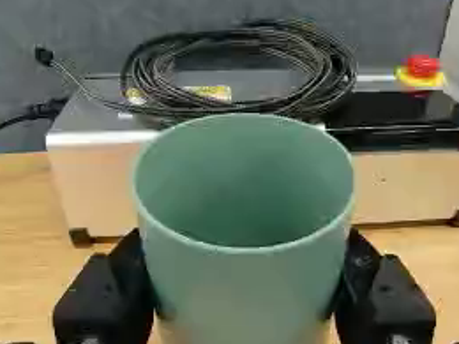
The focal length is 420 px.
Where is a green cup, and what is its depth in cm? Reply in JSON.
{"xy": [244, 194], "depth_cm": 18.2}
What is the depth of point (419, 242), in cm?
35.1
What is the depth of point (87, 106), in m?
0.33
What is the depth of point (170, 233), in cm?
12.0
